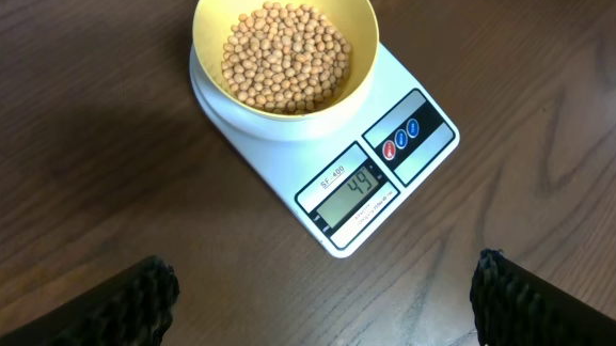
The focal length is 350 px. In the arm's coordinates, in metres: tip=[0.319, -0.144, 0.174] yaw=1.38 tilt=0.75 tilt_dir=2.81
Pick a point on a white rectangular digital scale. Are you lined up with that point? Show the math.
White rectangular digital scale: at (291, 159)
Going straight down, the gripper lands at: (292, 263)
Gap right in the picture ≈ -0.004 m
Gap up in the picture ≈ 0.076 m
Picture right, in the arm's axes = (cos(yaw), sin(yaw)) = (cos(1.38), sin(1.38)) = (0.190, 0.982)
Picture up, in the arm's axes = (-sin(yaw), cos(yaw)) = (-0.982, 0.190)
Move = gap right × picture right + gap up × picture up = -0.004 × (0.190, 0.982) + 0.076 × (-0.982, 0.190) = (-0.075, 0.011) m
New position = tip + move = (0.319, -0.144) + (-0.075, 0.011) = (0.244, -0.133) m
Length of the move = √((-0.075)² + 0.011²) = 0.076 m
Lined up (within 0.02 m)? 0.076 ≥ 0.02, so no
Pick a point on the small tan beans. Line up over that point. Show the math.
Small tan beans: at (286, 58)
Going straight down, the gripper lands at: (292, 263)
Gap right in the picture ≈ -0.013 m
Gap up in the picture ≈ 0.144 m
Picture right, in the arm's axes = (cos(yaw), sin(yaw)) = (cos(1.38), sin(1.38)) = (0.190, 0.982)
Picture up, in the arm's axes = (-sin(yaw), cos(yaw)) = (-0.982, 0.190)
Move = gap right × picture right + gap up × picture up = -0.013 × (0.190, 0.982) + 0.144 × (-0.982, 0.190) = (-0.144, 0.015) m
New position = tip + move = (0.319, -0.144) + (-0.144, 0.015) = (0.175, -0.129) m
Length of the move = √((-0.144)² + 0.015²) = 0.145 m
Lined up before moving (within 0.02 m)? 0.145 ≥ 0.02, so no
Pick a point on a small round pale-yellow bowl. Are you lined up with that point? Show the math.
Small round pale-yellow bowl: at (215, 13)
Going straight down, the gripper lands at: (292, 263)
Gap right in the picture ≈ -0.062 m
Gap up in the picture ≈ 0.162 m
Picture right, in the arm's axes = (cos(yaw), sin(yaw)) = (cos(1.38), sin(1.38)) = (0.190, 0.982)
Picture up, in the arm's axes = (-sin(yaw), cos(yaw)) = (-0.982, 0.190)
Move = gap right × picture right + gap up × picture up = -0.062 × (0.190, 0.982) + 0.162 × (-0.982, 0.190) = (-0.171, -0.030) m
New position = tip + move = (0.319, -0.144) + (-0.171, -0.030) = (0.148, -0.174) m
Length of the move = √((-0.171)² + (-0.030)²) = 0.174 m
Lined up (within 0.02 m)? 0.174 ≥ 0.02, so no
